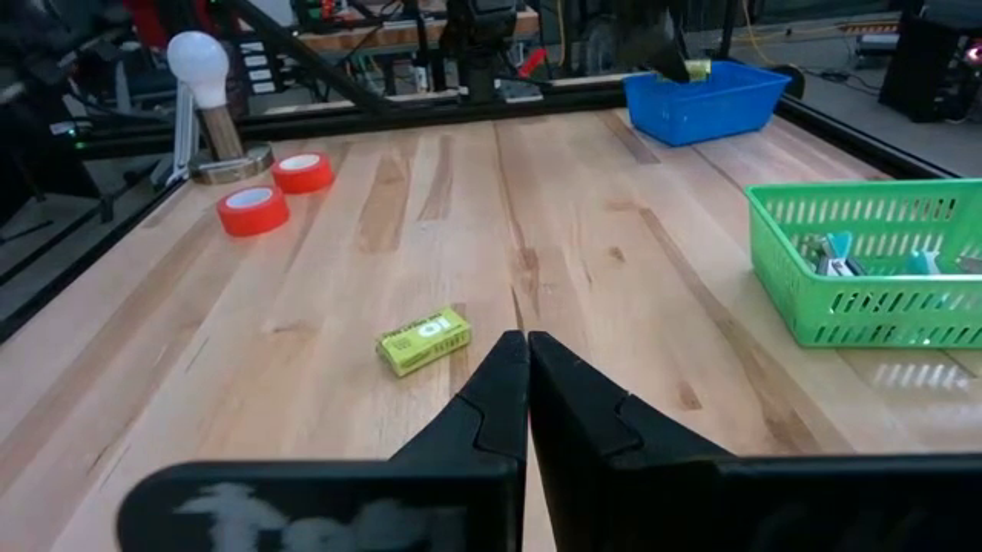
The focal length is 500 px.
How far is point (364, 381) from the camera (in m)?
0.290
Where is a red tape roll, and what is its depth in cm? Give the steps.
Location: (253, 212)
Edges: (221, 221), (285, 200)
Apparent span = sqrt((285 - 221)**2 + (221 - 200)**2) = 67 px
Physical span ~ 5.9 cm
Depth = focal length * physical span / apparent span = 500 * 5.9 / 67 = 44.0 cm
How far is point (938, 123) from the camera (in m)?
2.727
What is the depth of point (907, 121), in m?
2.787
